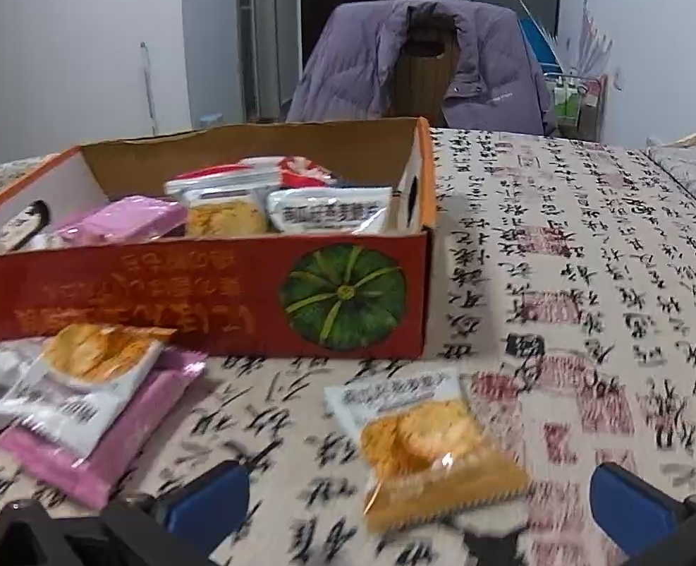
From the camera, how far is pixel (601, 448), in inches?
7.8 in.

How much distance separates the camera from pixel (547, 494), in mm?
181 mm.

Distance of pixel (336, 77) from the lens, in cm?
116.1 cm.

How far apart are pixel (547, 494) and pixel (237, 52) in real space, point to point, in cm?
366.0 cm.

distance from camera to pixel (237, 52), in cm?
332.2 cm.

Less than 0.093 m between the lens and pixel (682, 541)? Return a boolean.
True

